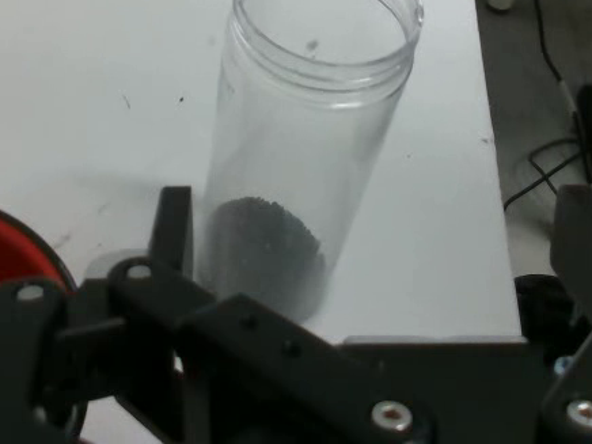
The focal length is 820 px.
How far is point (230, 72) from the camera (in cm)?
26.9
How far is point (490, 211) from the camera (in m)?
0.432
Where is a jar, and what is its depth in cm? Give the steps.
Location: (314, 133)
Edges: (216, 105), (381, 147)
Apparent size = √((381 − 216)² + (147 − 105)²) = 170 px
Actual size ≈ 6.0 cm
Distance from the camera = focal length × actual size / apparent size = 820 × 6.0 / 170 = 28.9 cm
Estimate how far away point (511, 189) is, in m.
1.152
